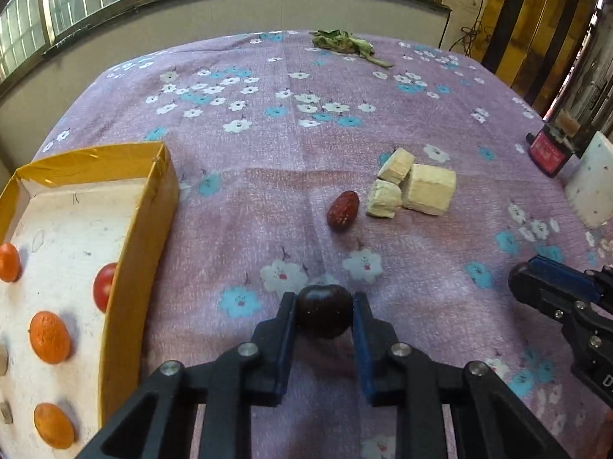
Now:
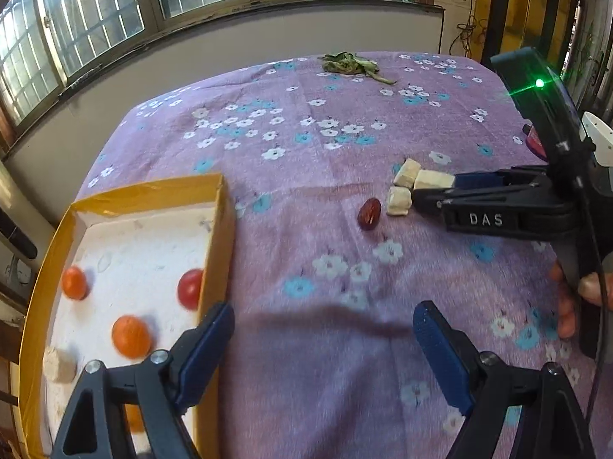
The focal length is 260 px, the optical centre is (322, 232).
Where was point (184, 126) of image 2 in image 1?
[149, 89]
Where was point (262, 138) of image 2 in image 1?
[228, 107]
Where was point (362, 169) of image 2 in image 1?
[341, 155]
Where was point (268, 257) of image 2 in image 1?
[206, 255]
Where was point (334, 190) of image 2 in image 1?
[302, 176]
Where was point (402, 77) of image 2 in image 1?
[399, 63]
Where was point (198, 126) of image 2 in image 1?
[163, 91]
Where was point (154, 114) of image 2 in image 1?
[123, 76]
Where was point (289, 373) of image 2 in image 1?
hidden
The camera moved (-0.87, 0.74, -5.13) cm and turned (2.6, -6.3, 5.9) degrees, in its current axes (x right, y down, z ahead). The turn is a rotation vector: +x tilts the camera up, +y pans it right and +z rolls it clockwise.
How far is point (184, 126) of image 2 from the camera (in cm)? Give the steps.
Match in image 1: (149, 89)
Lens distortion: too large to triangulate
Depth: about 33.9 cm
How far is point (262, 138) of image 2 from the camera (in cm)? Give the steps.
Match in image 1: (228, 107)
Lens distortion: too large to triangulate
Depth: about 30.3 cm
